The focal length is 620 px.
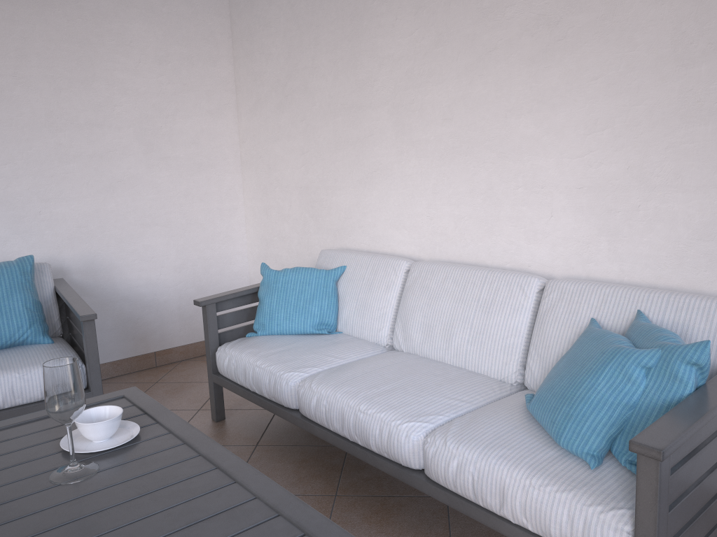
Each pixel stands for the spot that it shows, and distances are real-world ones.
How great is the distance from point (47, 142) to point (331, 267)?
1695 mm

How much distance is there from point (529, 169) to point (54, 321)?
238 cm

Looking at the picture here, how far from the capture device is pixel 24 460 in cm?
160

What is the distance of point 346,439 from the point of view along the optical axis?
215 cm

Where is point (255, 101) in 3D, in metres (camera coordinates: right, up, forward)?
(-0.64, 1.03, 3.82)

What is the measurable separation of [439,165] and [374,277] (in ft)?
1.88

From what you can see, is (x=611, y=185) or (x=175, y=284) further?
(x=175, y=284)

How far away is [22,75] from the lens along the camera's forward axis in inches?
127

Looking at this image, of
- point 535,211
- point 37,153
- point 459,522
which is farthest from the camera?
point 37,153

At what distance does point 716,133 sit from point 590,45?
0.52m

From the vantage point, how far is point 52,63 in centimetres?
330

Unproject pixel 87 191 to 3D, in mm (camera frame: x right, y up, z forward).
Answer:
(-1517, 434, 3481)

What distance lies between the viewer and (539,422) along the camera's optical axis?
1757 mm

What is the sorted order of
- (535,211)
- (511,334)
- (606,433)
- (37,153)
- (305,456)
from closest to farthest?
(606,433) < (511,334) < (535,211) < (305,456) < (37,153)

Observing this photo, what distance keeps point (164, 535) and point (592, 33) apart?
6.48 feet

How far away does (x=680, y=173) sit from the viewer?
1941mm

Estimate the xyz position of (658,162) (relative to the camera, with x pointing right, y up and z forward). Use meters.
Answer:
(0.96, 0.34, 1.99)

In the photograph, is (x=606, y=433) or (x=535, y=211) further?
(x=535, y=211)

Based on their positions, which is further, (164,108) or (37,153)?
(164,108)

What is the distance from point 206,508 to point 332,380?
986 millimetres

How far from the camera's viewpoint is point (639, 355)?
1.57m

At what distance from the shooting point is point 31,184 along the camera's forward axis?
3299 mm

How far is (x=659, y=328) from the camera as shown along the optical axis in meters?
1.66
